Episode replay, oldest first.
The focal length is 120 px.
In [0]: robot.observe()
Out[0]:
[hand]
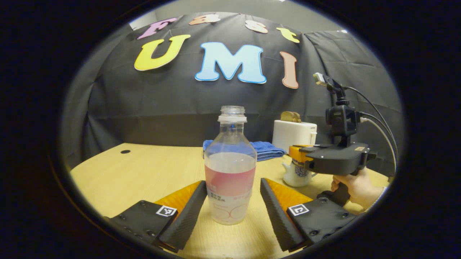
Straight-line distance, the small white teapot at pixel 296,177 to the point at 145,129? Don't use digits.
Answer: Sixty-eight centimetres.
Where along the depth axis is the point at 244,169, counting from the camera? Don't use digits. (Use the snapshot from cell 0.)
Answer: Eleven centimetres.
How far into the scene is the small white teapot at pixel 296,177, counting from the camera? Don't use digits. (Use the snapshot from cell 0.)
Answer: Twenty-two centimetres.
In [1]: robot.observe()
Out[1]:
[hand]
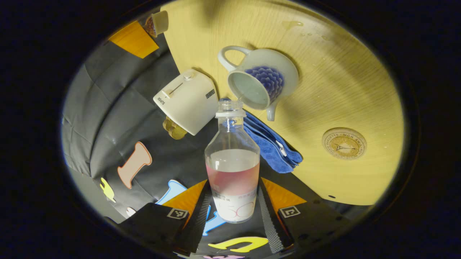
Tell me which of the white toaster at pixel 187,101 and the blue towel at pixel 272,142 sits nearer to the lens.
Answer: The white toaster.
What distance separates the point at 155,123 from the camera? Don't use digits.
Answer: Forty-five centimetres.
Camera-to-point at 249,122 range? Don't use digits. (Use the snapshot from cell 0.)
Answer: Fifty-six centimetres.
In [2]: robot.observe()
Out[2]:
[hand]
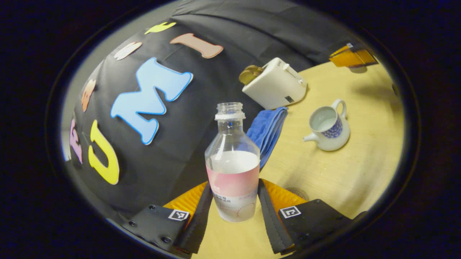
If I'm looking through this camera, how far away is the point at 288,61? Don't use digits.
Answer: Forty-four centimetres.
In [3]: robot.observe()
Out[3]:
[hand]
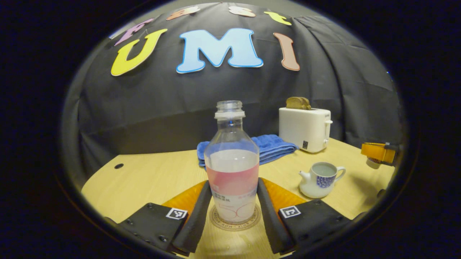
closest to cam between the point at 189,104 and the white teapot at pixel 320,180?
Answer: The white teapot at pixel 320,180.
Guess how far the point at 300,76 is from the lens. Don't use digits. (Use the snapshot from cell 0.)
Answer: Fifty-six centimetres.
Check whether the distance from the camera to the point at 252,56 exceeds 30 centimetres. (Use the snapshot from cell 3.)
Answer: Yes.
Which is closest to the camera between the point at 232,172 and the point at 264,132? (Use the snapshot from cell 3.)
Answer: The point at 232,172.
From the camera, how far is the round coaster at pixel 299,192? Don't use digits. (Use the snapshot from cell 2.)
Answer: Seventeen centimetres.
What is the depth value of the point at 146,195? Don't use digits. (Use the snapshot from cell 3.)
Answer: Nineteen centimetres.
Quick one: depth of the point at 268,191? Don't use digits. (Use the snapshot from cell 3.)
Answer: Ten centimetres.
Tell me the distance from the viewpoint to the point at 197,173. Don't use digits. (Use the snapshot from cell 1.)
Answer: Forty-four centimetres.
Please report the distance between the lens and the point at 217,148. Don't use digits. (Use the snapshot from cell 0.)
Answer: Twelve centimetres.
